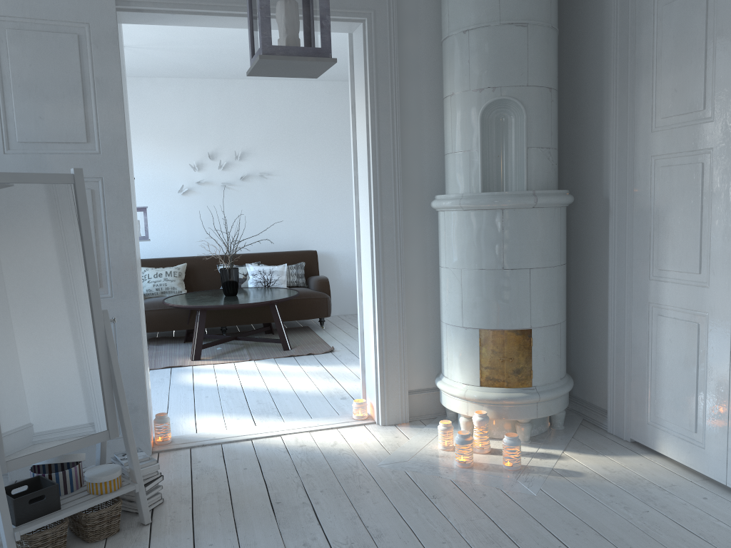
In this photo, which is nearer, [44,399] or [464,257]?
[44,399]

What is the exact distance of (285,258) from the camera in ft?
23.9

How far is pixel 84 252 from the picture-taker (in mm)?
2618

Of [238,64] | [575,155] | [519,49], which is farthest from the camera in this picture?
[238,64]

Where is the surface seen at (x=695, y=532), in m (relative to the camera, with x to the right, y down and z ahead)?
(1.27, 0.95, 2.43)

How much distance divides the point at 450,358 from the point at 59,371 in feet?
6.46

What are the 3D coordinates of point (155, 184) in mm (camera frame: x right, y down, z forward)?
(-2339, -1130, 7065)

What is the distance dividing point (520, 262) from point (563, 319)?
455 millimetres

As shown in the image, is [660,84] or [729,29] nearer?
[729,29]

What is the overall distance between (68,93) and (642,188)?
285 cm

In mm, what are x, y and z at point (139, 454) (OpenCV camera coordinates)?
(-1003, 752, 2809)

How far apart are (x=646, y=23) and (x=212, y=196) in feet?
17.2

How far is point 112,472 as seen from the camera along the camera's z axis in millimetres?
2581

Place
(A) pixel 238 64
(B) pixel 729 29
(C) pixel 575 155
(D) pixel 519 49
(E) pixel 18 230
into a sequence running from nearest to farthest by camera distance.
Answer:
(E) pixel 18 230
(B) pixel 729 29
(D) pixel 519 49
(C) pixel 575 155
(A) pixel 238 64

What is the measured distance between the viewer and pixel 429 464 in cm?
317

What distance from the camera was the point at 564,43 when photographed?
12.4 feet

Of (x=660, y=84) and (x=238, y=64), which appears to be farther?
(x=238, y=64)

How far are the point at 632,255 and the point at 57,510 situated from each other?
2.87m

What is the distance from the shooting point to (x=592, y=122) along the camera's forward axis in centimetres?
357

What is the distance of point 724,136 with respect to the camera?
2657 mm

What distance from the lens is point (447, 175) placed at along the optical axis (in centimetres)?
352

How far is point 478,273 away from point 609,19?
5.02 ft

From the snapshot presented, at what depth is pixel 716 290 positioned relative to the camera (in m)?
2.75
